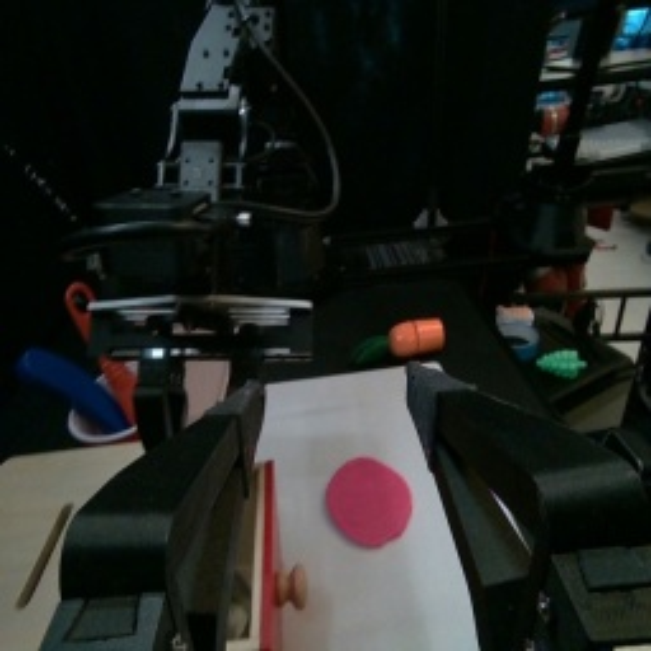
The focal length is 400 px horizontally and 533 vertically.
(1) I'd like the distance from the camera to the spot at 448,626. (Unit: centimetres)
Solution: 30.2 centimetres
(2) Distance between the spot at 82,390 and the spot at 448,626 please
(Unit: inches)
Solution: 13.5 inches
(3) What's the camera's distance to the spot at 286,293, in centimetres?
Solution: 69.5 centimetres
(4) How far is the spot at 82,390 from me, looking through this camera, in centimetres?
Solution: 35.3 centimetres
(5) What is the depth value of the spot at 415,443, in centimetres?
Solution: 44.0 centimetres
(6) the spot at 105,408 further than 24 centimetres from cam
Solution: yes
